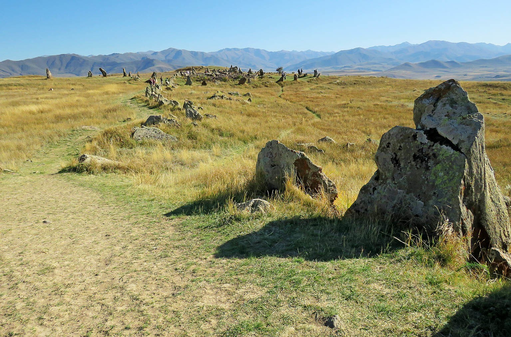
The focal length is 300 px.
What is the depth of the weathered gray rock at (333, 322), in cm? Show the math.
Edge pixels: (324, 321), (339, 321)
Real span ≈ 15.4 cm
Apparent span = 339 − 324 = 15 px
Distance from the camera = focal length × real span ÷ apparent span = 300 × 15.4 ÷ 15 = 308.0 cm
